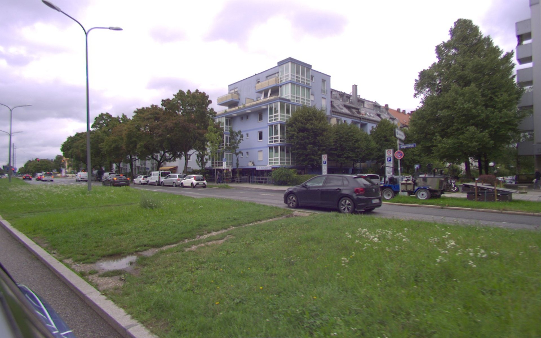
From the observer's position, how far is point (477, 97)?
990 inches

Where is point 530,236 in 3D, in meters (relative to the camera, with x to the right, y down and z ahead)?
(4.80, 1.20, 5.11)

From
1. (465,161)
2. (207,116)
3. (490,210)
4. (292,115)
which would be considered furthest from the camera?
(207,116)

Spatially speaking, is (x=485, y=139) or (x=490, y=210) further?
(x=485, y=139)

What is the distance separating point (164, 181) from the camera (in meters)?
35.3

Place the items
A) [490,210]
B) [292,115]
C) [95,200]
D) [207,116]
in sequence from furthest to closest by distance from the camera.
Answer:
1. [207,116]
2. [292,115]
3. [95,200]
4. [490,210]

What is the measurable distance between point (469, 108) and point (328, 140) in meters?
14.7

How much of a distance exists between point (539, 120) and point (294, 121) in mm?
27518

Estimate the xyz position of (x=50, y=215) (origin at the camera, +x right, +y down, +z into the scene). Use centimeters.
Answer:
(-689, 146, 896)

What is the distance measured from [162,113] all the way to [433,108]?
1318 inches

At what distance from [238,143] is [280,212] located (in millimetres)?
31222

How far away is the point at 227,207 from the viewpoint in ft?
34.1

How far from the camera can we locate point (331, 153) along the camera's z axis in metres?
40.8

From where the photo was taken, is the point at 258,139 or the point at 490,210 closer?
the point at 490,210

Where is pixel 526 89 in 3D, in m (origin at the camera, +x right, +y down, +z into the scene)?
(26.82, -7.85, 28.97)

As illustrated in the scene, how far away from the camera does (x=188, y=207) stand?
1036 centimetres

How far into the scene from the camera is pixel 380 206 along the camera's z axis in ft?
29.2

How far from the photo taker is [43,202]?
11.8 meters

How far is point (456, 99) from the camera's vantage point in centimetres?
2556

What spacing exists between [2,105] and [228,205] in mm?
41182

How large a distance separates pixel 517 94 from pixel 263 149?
27.6m

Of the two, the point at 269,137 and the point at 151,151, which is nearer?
the point at 269,137

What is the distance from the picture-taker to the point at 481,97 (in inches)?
1045
